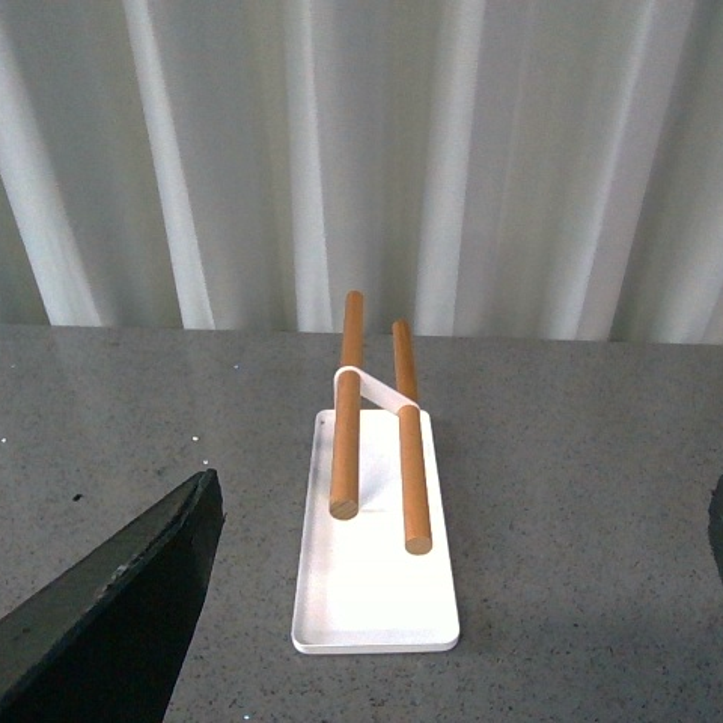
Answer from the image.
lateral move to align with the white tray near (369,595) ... Left: 3cm
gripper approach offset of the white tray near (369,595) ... 20cm
